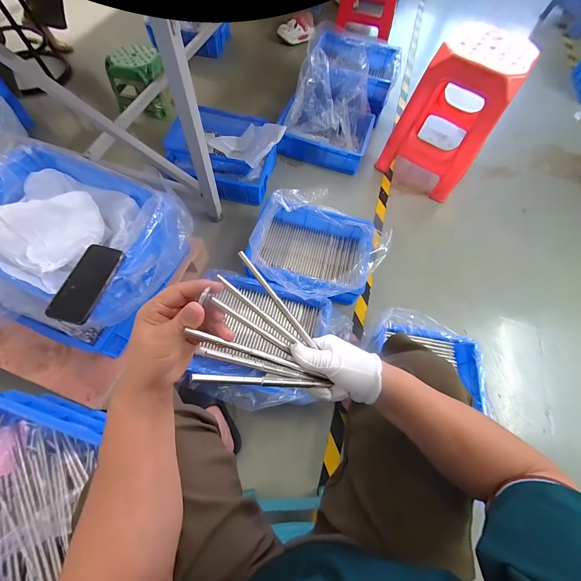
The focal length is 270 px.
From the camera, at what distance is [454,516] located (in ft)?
1.084

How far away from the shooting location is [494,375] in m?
0.915

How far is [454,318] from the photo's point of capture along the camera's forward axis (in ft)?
3.161

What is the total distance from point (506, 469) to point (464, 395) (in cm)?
11.1

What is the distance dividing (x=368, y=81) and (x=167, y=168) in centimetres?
107.5

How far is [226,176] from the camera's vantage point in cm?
103.1

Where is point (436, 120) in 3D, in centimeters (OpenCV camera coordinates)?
(80.4, -93.2, 148.6)

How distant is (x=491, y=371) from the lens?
92.3cm

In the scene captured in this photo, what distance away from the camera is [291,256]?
1.029 m

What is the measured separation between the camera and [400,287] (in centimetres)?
106.3

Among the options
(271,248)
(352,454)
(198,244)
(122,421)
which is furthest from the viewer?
(271,248)

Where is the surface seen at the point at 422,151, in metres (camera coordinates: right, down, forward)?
(0.581, -0.612, 1.191)

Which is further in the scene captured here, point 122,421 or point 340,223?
point 340,223

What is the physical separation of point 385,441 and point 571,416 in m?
1.151

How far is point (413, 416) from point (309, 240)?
2.657 feet

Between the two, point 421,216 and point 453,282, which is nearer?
point 453,282

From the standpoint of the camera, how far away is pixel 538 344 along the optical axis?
100.5 cm

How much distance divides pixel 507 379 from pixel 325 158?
112.3 centimetres

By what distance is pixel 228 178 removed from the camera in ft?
3.395

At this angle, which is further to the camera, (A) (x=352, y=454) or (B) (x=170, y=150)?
(B) (x=170, y=150)

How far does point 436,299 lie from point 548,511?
2.737 feet

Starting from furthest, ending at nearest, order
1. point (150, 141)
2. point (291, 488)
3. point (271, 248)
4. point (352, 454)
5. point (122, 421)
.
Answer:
point (150, 141), point (271, 248), point (291, 488), point (352, 454), point (122, 421)

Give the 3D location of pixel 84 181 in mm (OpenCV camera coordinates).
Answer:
(-535, -283, 702)
